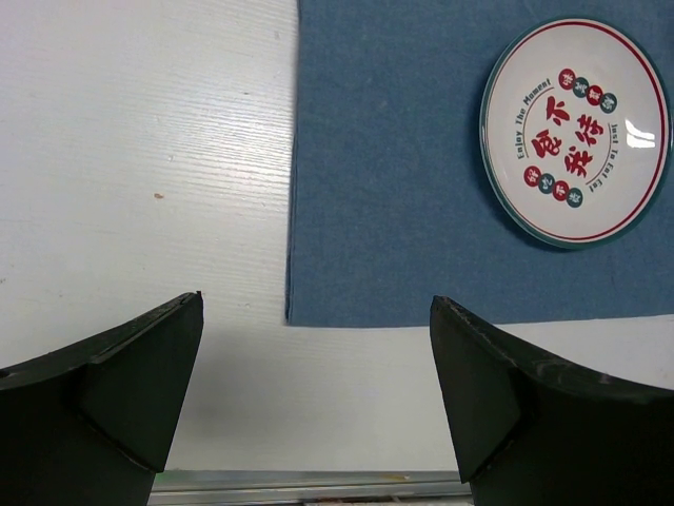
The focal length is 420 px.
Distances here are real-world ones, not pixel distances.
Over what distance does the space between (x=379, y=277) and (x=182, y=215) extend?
16.1 centimetres

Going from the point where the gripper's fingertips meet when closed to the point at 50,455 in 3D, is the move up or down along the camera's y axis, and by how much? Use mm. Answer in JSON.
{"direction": "down", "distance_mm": 18}

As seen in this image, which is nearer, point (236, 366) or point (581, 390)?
point (581, 390)

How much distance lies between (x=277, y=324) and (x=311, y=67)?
20.1 centimetres

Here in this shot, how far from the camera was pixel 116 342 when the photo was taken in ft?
0.319

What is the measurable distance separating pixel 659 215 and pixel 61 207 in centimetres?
52.6

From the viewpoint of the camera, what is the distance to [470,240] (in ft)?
1.169

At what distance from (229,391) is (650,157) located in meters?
0.431

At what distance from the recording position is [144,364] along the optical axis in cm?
10.6

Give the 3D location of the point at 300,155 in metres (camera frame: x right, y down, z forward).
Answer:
(-0.022, -0.079, 0.320)

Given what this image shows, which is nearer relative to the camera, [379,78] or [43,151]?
[43,151]

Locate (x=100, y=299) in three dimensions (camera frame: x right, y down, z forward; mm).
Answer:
(-165, 31, 297)

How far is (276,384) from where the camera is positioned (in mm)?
328

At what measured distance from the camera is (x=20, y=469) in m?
0.066

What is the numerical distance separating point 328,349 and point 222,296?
0.094 metres

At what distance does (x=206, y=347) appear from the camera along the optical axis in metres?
0.315

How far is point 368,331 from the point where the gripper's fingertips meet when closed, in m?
0.202

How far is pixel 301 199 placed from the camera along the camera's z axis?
0.323 m

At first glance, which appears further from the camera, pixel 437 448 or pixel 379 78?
pixel 437 448

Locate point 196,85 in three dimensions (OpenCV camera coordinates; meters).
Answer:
(-0.098, -0.127, 0.305)

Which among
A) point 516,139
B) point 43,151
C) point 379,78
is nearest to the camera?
point 43,151

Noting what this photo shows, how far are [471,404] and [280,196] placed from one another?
244 mm

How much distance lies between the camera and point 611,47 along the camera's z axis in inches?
14.55

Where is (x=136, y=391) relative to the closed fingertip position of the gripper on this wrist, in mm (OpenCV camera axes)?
(-42, 16, -48)

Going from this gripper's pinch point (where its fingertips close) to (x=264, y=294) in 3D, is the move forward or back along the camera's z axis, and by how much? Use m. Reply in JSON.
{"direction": "forward", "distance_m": 0.173}

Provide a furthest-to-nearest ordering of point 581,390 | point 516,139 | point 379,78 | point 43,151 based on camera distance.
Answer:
point 516,139, point 379,78, point 43,151, point 581,390

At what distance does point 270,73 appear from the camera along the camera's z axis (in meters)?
0.316
